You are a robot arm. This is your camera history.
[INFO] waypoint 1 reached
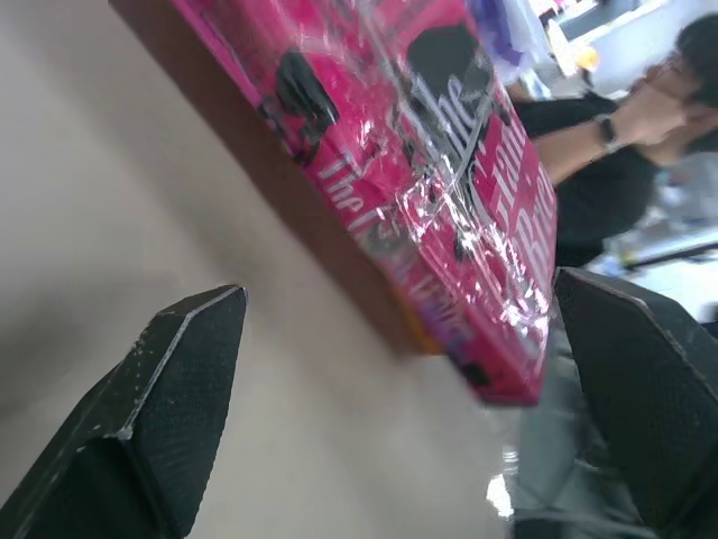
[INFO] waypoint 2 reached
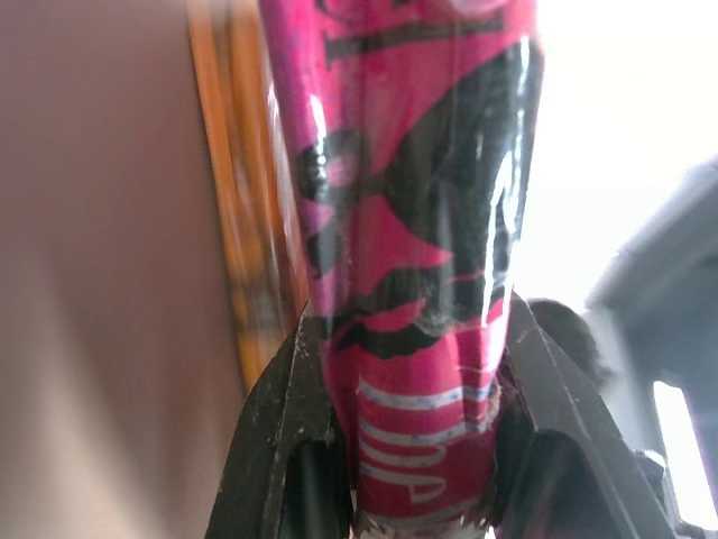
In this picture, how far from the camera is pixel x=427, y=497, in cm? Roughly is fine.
6 centimetres

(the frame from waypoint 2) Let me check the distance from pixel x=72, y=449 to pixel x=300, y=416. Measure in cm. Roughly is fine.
6 centimetres

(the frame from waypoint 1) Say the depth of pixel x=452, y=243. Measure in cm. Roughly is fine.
16 centimetres

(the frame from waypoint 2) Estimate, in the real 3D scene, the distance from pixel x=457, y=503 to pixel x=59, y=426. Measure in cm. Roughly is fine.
8 centimetres

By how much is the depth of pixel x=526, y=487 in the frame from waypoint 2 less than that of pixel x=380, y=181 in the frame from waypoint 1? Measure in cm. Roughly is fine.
8 centimetres

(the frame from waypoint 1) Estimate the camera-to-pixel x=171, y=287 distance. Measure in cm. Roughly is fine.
11 centimetres

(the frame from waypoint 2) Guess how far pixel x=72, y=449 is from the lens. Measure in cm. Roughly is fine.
9 centimetres

